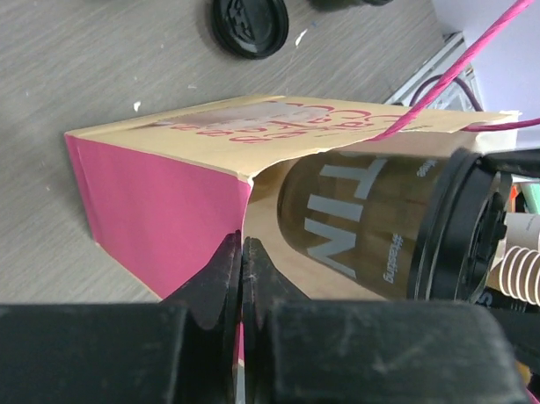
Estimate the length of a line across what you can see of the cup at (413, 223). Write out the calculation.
True size ≈ 11.4 cm
Opposite edges: (277, 220), (503, 226)
Apparent size = √((503 - 277)² + (226 - 220)²) = 226 px
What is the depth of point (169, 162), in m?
0.178
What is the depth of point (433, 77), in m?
0.631
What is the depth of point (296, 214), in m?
0.208
